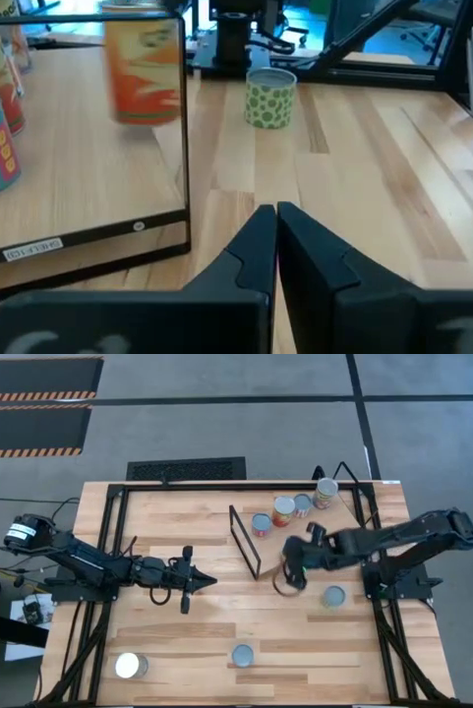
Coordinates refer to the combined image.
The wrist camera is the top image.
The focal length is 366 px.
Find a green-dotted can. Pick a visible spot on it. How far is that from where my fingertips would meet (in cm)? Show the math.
Where the fingertips would meet: at (274, 218), depth ≈ 11.0 cm
Green-dotted can: at (271, 99), depth ≈ 44.1 cm
Ahead = object depth - fingertip depth = 44.1 - 11.0 = 33.1 cm
Right of the fingertips ≈ 2.7 cm
Down from the fingertips ≈ -8.6 cm
Distance = √(ahead² + right² + down²) = √(33.1² + 2.7² + (-8.6)²) = 34.3 cm
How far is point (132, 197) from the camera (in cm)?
26.8
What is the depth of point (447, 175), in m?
0.400
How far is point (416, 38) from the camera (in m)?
3.512
